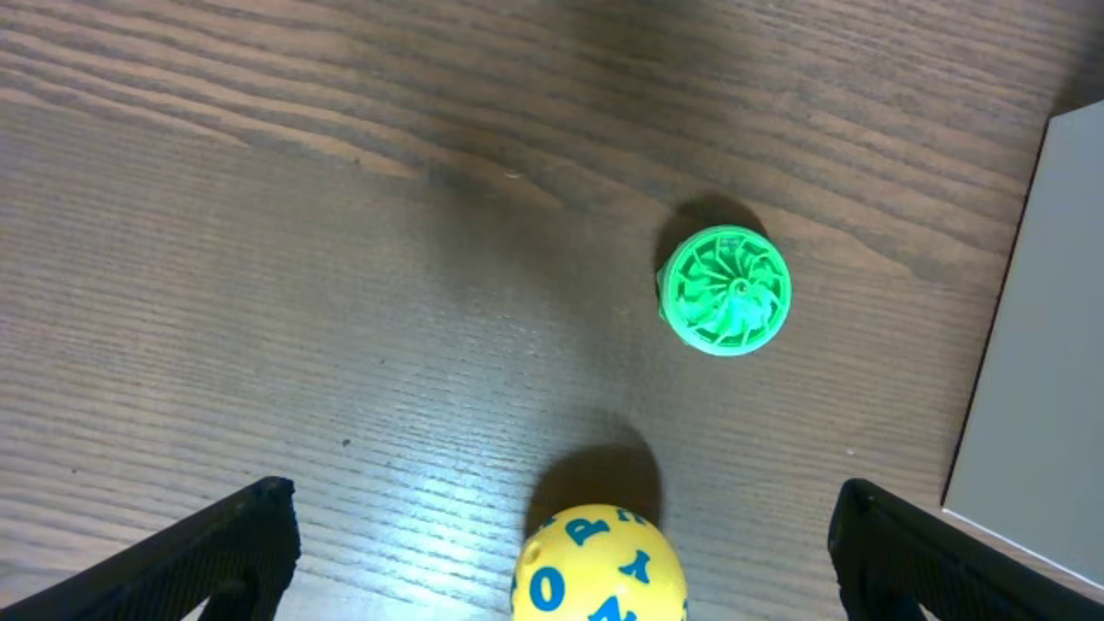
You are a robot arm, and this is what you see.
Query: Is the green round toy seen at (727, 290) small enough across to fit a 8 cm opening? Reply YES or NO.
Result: YES
